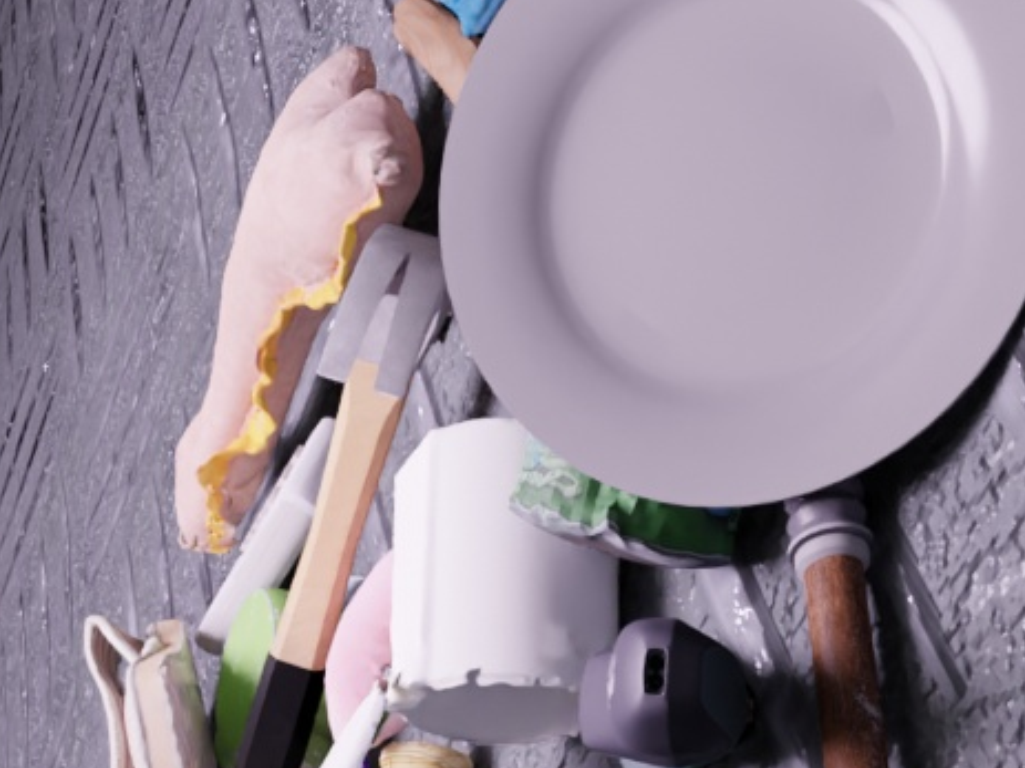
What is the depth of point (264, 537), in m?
0.976
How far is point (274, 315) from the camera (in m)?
0.915
